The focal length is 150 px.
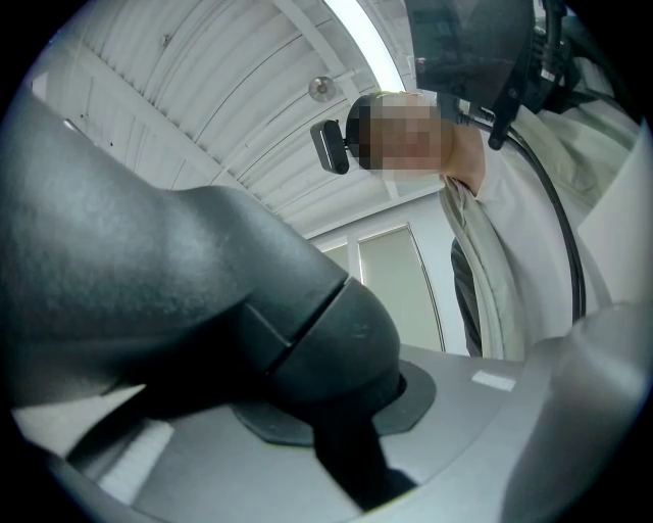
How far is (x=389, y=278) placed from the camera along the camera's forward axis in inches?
71.18

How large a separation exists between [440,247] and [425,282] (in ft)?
1.497

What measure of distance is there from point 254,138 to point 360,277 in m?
1.998

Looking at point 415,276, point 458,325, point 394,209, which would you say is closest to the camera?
point 458,325

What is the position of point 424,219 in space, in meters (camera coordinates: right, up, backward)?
(1.323, 0.529, -1.795)

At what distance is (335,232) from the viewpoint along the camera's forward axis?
2.466 m

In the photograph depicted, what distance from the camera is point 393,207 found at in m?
2.107

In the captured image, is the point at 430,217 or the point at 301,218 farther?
the point at 301,218

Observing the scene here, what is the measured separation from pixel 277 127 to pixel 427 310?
2.520 metres

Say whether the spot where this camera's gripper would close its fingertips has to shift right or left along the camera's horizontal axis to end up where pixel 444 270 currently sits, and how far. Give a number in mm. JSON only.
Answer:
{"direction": "right", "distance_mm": 1323}

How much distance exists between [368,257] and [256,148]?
197.8cm

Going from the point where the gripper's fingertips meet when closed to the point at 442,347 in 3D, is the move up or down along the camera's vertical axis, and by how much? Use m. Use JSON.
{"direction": "down", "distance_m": 0.841}

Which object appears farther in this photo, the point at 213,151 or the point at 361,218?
the point at 361,218

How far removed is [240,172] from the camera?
1712mm

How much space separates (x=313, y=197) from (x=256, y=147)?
984 millimetres

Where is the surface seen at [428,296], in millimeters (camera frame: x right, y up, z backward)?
(1133, -417, -1484)

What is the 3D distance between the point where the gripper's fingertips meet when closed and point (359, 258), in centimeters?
204.0

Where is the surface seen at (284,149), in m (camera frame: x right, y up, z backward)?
(-0.466, 1.249, -1.508)

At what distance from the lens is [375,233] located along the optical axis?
82.76 inches

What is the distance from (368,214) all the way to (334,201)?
0.527m

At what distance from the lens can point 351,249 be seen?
2.148 m

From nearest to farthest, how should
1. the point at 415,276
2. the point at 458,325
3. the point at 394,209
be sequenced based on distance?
the point at 458,325, the point at 415,276, the point at 394,209

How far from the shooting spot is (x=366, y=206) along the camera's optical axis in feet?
6.649

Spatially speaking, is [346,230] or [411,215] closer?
[411,215]

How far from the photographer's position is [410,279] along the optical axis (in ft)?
5.467

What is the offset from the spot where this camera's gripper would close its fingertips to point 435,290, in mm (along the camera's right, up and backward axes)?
(1186, -291, -1334)

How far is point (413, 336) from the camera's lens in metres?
1.393
